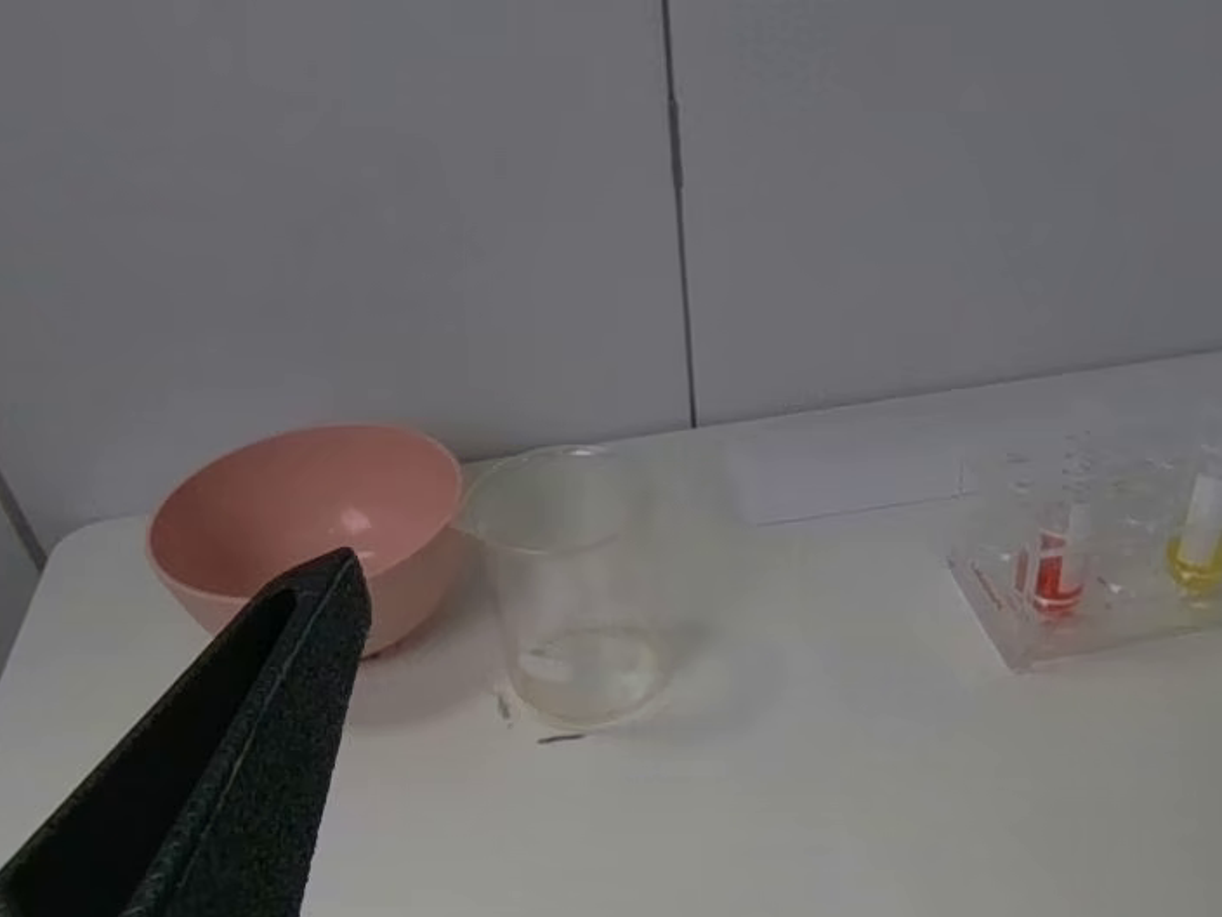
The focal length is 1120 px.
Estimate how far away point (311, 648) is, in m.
0.103
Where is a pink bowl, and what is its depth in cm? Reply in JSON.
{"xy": [332, 488], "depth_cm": 59.3}
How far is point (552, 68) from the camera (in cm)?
55.9
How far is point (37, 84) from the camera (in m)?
0.512
